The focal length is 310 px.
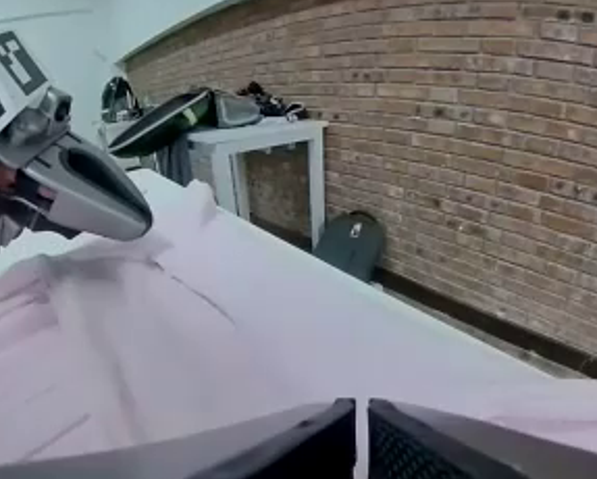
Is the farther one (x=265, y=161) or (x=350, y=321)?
(x=265, y=161)

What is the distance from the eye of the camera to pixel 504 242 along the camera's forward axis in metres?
0.993

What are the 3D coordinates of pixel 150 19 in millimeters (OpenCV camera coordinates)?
(-1316, -1860, 2345)

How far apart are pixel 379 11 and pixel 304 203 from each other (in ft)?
3.343

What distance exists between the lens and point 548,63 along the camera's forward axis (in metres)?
0.698

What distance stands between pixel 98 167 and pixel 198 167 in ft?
3.486

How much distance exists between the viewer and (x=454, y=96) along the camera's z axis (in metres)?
0.969

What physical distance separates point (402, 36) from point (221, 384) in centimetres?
128.8

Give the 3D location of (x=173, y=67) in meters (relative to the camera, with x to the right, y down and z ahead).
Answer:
(-1.103, -1.463, 2.507)

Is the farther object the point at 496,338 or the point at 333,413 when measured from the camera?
the point at 496,338

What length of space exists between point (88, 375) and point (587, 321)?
133.3cm

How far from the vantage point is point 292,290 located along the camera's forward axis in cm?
23.3

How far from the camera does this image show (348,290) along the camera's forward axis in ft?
0.749

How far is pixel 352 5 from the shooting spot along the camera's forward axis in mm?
1135

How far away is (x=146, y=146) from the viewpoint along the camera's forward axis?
3.753 ft

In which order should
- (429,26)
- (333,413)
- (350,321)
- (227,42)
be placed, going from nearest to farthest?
(333,413), (350,321), (429,26), (227,42)

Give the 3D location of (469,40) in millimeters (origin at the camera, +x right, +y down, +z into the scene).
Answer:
(546, -681, 857)

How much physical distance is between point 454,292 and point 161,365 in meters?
1.298

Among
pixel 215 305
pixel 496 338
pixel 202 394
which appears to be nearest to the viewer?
pixel 202 394

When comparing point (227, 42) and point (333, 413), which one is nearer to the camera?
point (333, 413)

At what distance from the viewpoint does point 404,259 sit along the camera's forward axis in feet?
4.508

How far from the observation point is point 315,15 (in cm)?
129.3

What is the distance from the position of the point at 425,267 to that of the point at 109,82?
10.045 feet
